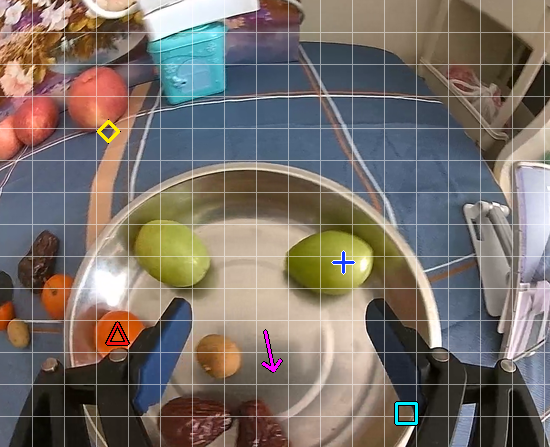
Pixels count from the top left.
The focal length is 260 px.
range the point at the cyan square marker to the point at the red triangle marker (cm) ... 17.4
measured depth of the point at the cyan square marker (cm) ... 10.5
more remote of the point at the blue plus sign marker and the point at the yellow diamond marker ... point at the yellow diamond marker
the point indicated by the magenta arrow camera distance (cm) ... 14.3
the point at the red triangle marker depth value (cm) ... 12.3
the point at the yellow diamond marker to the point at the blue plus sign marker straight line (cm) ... 27.5
